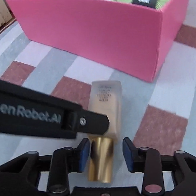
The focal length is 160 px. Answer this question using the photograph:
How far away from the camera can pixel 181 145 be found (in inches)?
6.37

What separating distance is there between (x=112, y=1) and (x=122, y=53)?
7.2 cm

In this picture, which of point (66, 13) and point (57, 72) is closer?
point (66, 13)

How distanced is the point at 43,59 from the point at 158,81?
0.196m

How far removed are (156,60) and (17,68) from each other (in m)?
0.241

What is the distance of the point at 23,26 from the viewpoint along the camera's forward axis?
10.94 inches

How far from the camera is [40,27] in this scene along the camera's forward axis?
0.811 ft

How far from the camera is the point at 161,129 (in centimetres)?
17.6

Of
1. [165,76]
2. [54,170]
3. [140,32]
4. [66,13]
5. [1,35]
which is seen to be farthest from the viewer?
[1,35]

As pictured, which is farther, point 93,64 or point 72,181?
point 93,64

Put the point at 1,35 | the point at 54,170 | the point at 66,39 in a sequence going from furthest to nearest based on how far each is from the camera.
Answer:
the point at 1,35 → the point at 66,39 → the point at 54,170

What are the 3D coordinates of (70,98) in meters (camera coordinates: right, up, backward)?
(-0.037, 0.000, -0.219)

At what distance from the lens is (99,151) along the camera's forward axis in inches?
4.89

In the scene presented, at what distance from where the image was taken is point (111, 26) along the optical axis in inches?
6.49

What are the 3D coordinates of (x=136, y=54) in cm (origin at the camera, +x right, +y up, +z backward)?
(4.4, 5.1, -18.0)

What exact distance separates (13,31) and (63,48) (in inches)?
8.46

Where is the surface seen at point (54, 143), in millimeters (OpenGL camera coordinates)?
(-54, -56, -189)

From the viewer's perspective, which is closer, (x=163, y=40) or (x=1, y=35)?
(x=163, y=40)

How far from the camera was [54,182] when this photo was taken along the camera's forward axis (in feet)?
0.198

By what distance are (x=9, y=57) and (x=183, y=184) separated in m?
0.356

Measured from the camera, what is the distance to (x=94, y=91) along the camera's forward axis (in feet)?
0.499

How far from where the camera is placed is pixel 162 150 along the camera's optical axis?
163 mm

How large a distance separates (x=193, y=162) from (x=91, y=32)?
0.580ft
